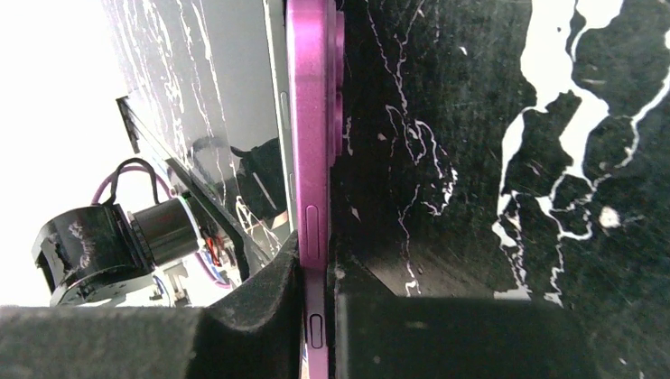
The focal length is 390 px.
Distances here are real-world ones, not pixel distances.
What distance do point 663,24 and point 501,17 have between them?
0.030m

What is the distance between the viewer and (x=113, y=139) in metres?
0.633

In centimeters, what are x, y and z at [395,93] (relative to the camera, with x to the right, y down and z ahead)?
(1.9, -3.0, 12.3)

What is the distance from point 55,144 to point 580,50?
0.691 meters

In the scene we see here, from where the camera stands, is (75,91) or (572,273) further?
(75,91)

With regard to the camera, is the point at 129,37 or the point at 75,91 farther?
the point at 75,91

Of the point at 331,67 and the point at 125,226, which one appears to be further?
the point at 125,226

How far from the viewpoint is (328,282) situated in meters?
0.097

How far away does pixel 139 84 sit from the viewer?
0.463 m

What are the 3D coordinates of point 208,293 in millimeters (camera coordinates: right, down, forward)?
(-197, 162, 607)

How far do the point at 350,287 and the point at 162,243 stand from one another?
340 millimetres

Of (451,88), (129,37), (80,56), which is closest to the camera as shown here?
(451,88)

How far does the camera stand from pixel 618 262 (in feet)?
0.278

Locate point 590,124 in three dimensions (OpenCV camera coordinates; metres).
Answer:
(0.053, -0.013, 0.080)

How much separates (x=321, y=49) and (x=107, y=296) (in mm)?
365

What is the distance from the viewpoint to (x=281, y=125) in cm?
17.4

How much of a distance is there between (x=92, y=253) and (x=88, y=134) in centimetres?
35.2

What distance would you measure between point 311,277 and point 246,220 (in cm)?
20.2

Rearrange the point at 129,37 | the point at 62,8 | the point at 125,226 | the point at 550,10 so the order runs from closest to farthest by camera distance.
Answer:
the point at 550,10
the point at 125,226
the point at 129,37
the point at 62,8

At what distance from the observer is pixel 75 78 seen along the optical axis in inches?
22.34

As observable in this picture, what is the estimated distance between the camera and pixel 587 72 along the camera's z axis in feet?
0.252

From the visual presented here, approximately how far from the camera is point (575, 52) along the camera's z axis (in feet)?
0.254

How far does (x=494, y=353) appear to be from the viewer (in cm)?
3.0
